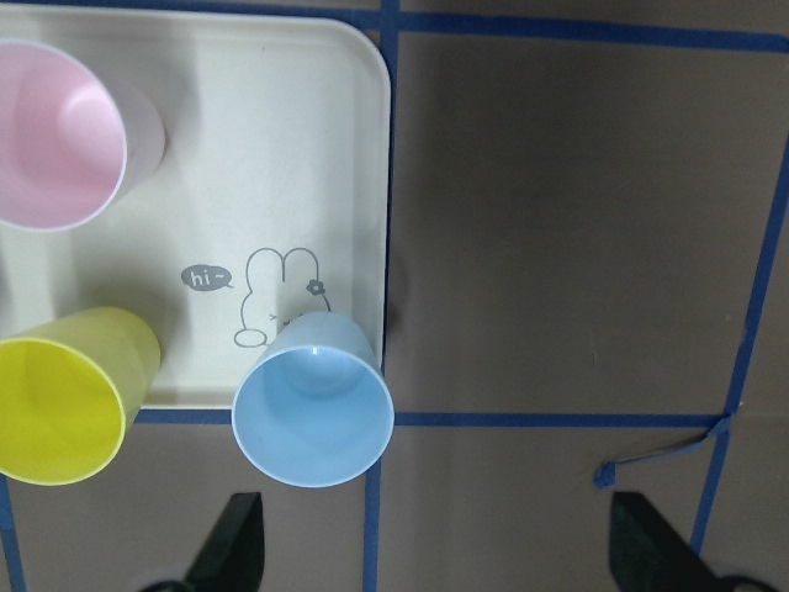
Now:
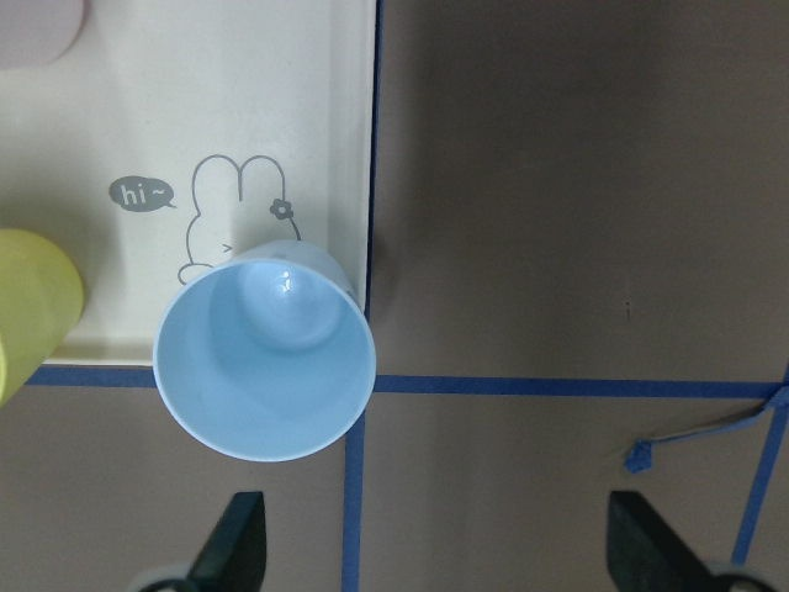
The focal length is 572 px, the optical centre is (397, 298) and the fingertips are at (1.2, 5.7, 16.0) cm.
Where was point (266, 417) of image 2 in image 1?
[310, 453]
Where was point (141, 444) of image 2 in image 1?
[202, 468]
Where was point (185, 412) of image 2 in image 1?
[253, 452]
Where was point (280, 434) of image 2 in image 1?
[321, 465]
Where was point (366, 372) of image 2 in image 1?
[386, 418]
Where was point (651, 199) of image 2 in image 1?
[610, 273]
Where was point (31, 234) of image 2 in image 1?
[123, 311]
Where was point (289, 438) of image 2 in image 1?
[328, 468]
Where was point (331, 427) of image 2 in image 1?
[360, 460]
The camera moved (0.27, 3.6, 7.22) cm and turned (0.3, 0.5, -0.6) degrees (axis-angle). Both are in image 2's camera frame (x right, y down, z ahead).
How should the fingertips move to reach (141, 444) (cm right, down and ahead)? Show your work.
In image 1: (202, 468)
Lens distortion: small
With the camera's turn undone = (202, 468) rotated by (-0.3, -0.5, 0.6) degrees = (194, 470)
Shift in x = 194 - 141 = 53 px
Pixels from centre = 194 - 397 = -203 px
Depth = (focal length × move right - pixels from centre × move ahead) / shift = (572 × 0.27 - (-203) × 7.22) / 53 = (154.44 - (-1465.66)) / 53 = 1620.1 / 53 = 30.6 cm
Right of the camera = (x - centre x) × depth / focal length = (141 - 397) × 30.6 / 572 = -13.7 cm
Down from the camera = (y - centre y) × depth / focal length = (444 - 298) × 30.6 / 572 = 7.8 cm
Offset = (right, down, depth) - fingertips = (-13.7, 7.8, 30.6) - (1.2, 5.7, 16.0) = (-14.9, 2.1, 14.6) cm
Would the fingertips close on that exact spot? no
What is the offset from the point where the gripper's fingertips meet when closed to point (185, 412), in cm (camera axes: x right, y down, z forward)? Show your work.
In image 1: (253, 452)
Lens distortion: small
With the camera's turn undone = (253, 452) rotated by (-0.3, -0.5, 0.6) degrees = (246, 454)
Shift in x = 246 - 185 = 61 px
Pixels from centre = 246 - 397 = -151 px
Depth = (focal length × move right - pixels from centre × move ahead) / shift = (572 × 0.27 - (-151) × 7.22) / 61 = (154.44 - (-1090.22)) / 61 = 1244.66 / 61 = 20.4 cm
Right of the camera = (x - centre x) × depth / focal length = (185 - 397) × 20.4 / 572 = -7.6 cm
Down from the camera = (y - centre y) × depth / focal length = (412 - 298) × 20.4 / 572 = 4.1 cm
Offset = (right, down, depth) - fingertips = (-7.6, 4.1, 20.4) - (1.2, 5.7, 16.0) = (-8.8, -1.6, 4.4) cm
Would the fingertips close on that exact spot? no
